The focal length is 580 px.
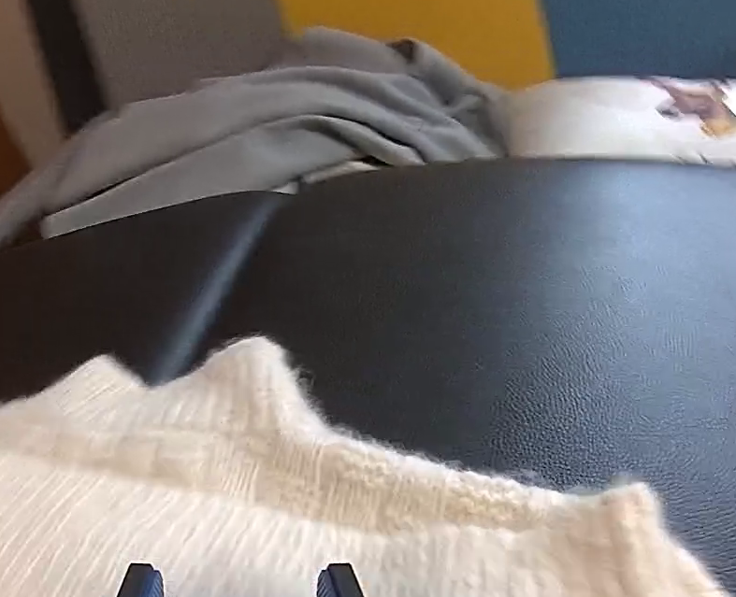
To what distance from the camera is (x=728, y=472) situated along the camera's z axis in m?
0.168

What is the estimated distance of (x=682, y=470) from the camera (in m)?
0.173

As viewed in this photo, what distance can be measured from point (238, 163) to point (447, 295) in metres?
0.444

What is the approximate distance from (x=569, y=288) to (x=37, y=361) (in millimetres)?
305

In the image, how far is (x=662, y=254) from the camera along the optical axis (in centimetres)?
26.7

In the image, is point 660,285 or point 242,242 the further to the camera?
point 242,242

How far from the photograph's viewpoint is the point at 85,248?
1.398ft

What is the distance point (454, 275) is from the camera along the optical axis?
0.935ft

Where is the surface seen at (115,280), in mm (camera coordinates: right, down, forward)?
(-169, -16, 365)

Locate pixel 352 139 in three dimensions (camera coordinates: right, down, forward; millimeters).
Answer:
(-12, -185, 656)

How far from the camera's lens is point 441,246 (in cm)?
30.7

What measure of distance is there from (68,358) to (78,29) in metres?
0.927

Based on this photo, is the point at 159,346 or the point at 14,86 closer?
the point at 159,346

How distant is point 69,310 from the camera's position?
0.351 metres

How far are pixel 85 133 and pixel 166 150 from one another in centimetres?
31.1

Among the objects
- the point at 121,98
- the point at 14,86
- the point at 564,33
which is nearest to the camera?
the point at 564,33

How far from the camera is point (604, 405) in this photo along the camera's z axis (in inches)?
7.98

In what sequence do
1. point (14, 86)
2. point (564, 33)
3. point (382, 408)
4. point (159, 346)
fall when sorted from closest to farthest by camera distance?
point (382, 408), point (159, 346), point (564, 33), point (14, 86)

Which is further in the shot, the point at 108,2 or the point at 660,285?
the point at 108,2

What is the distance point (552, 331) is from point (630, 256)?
0.239 feet

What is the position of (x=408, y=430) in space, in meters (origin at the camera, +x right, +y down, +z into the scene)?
(0.016, 0.048, 0.212)

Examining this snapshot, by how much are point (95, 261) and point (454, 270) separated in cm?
27.1

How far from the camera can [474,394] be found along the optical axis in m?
0.220
